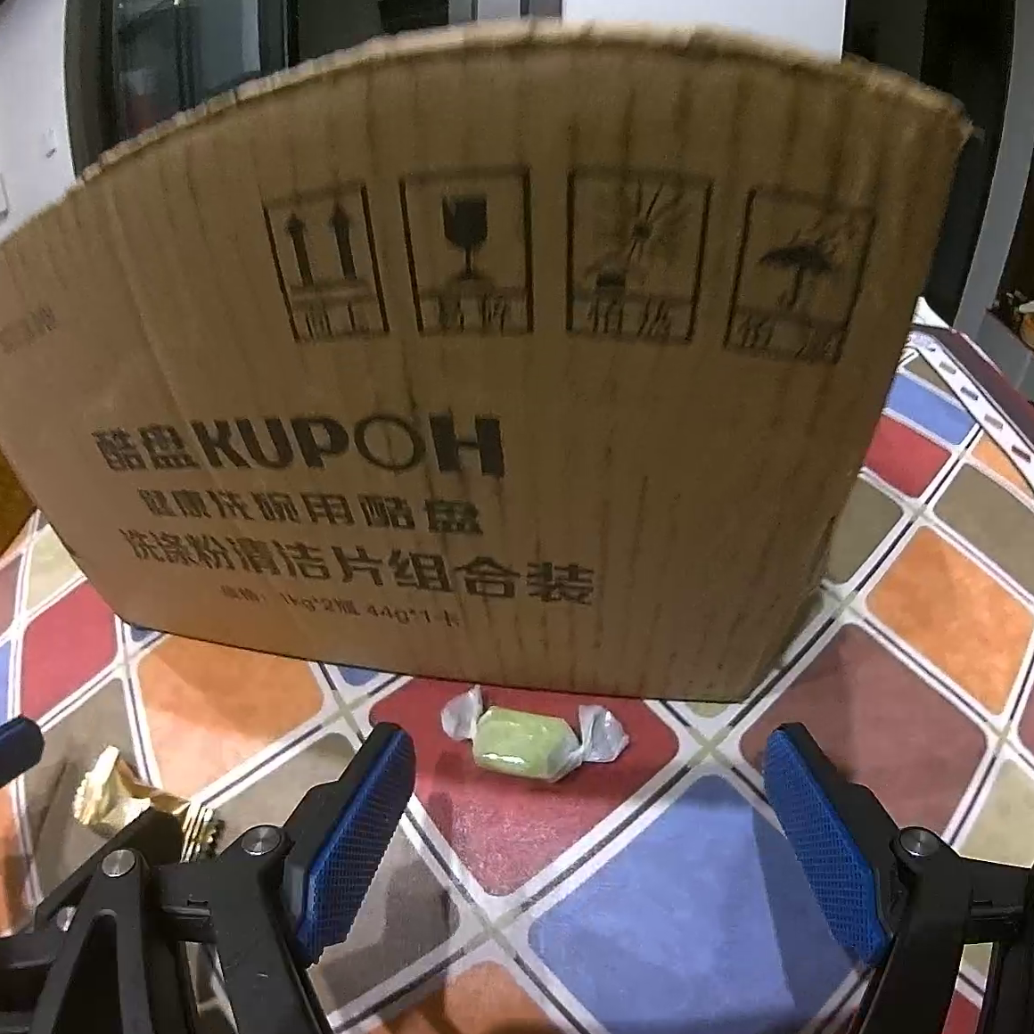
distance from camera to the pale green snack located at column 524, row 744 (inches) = 5.2
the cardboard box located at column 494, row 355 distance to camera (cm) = 7.2
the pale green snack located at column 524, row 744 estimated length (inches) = 1.0
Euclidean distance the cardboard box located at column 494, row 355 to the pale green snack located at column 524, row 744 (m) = 0.095
